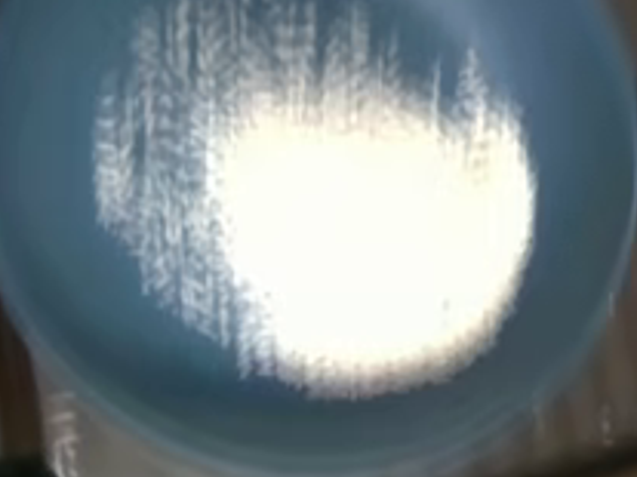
<question>Camera-to-pixel <432, 287> range? Roughly is fine.</question>
<answer>35 centimeters</answer>
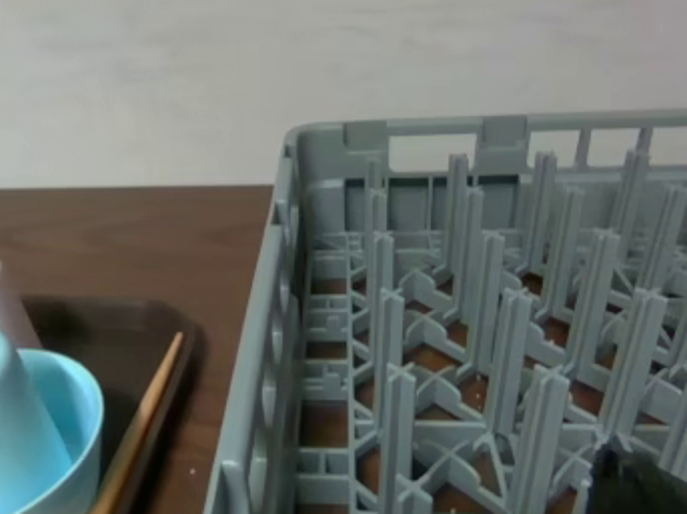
<question>Camera-to-pixel <51, 145> range? Roughly is fine.</question>
<answer>61 centimeters</answer>
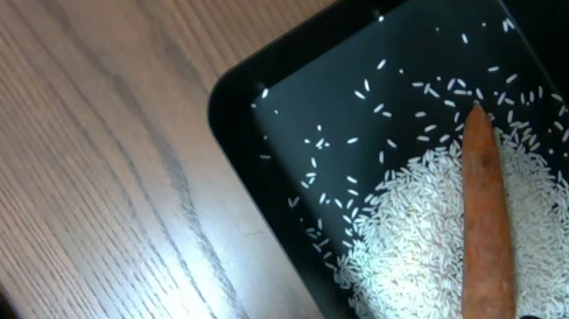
<question>Camera-to-pixel <332, 270> range? Roughly is fine.</question>
<answer>26 centimeters</answer>
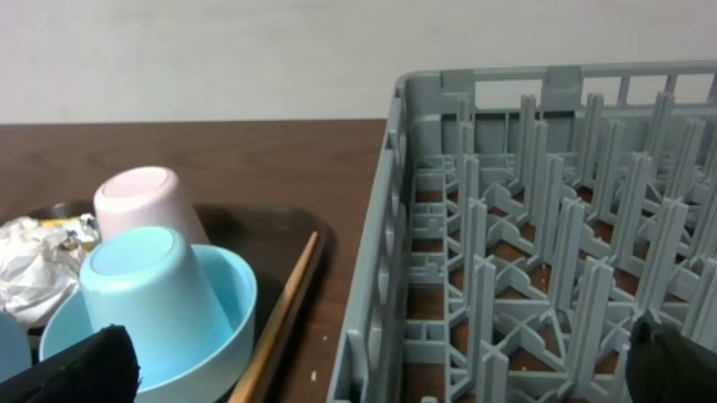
<question>Camera-to-pixel <192, 152> range? Roughly is fine.</question>
<answer>59 centimeters</answer>
